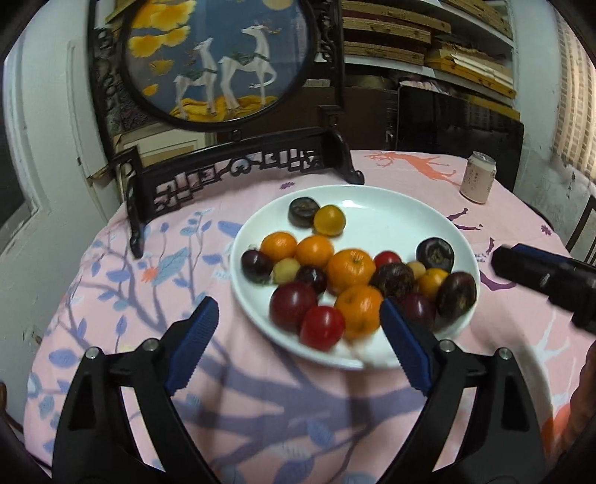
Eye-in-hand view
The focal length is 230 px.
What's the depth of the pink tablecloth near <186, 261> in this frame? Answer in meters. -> 0.251 m
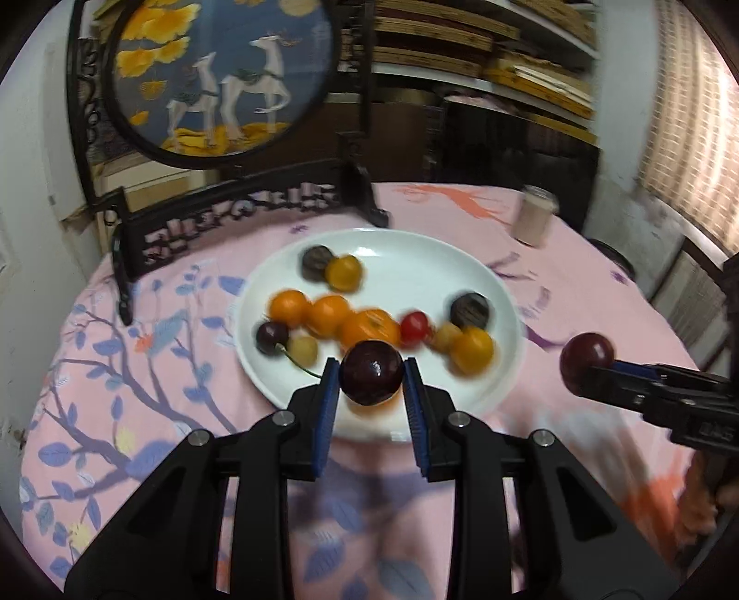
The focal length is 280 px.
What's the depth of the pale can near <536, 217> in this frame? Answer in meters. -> 0.382 m
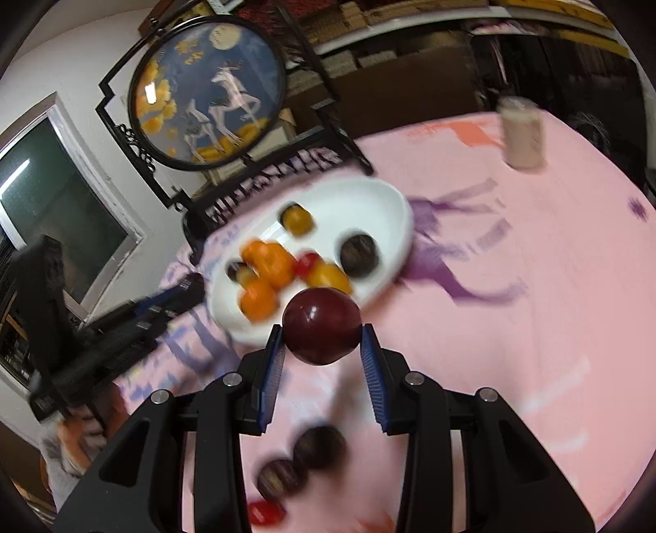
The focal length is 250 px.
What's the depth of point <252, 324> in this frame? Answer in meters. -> 0.258 m
